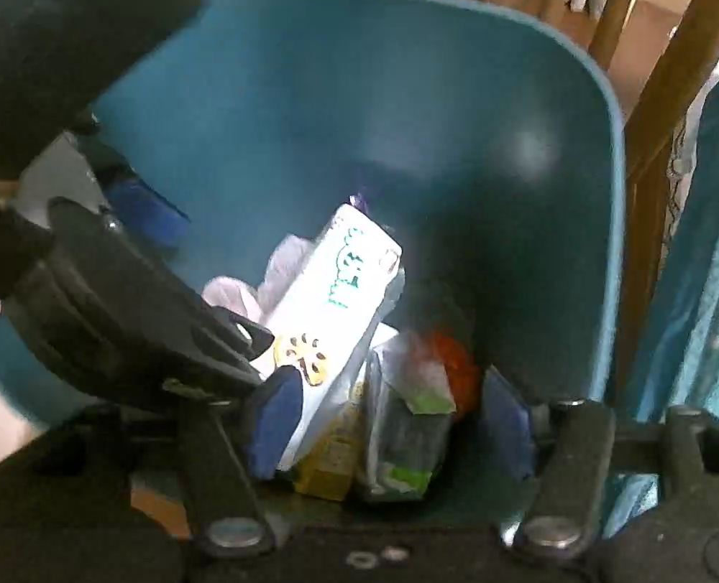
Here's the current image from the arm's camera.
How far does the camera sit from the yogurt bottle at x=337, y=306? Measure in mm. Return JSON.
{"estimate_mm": 324}
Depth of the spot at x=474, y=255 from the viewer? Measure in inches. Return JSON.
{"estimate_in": 13.9}
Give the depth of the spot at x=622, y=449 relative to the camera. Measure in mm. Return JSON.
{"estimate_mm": 83}
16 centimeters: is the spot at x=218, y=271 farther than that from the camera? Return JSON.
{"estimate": true}
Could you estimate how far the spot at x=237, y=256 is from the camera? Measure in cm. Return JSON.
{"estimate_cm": 37.6}
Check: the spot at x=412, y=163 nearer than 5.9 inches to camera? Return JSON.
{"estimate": false}
